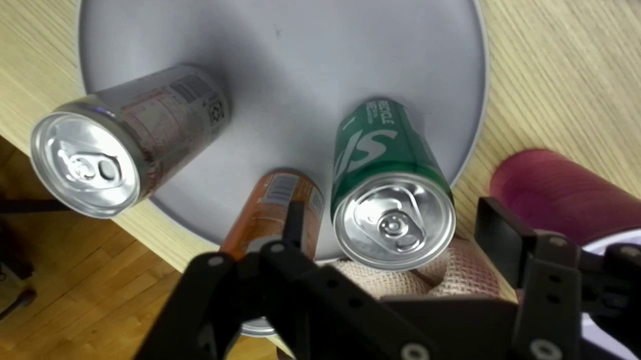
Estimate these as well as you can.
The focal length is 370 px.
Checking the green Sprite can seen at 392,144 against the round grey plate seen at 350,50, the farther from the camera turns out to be the round grey plate.
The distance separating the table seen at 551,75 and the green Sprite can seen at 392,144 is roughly 13.1 centimetres.
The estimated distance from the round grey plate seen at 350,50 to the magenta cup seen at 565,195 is 14.5 centimetres.
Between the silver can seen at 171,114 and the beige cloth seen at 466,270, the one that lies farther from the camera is the beige cloth.
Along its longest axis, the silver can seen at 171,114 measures 10.9 centimetres.
